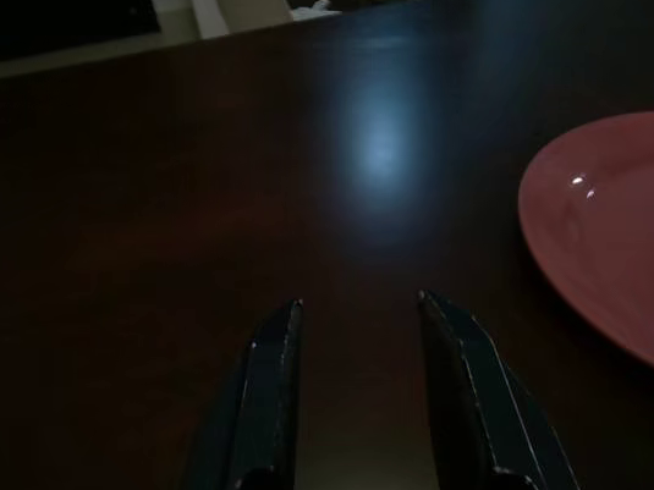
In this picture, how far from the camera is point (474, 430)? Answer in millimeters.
70 mm or so.
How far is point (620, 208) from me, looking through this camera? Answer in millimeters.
Point (620, 208) sits about 256 mm away.
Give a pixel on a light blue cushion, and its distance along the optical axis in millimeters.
There isn't a light blue cushion in this view.
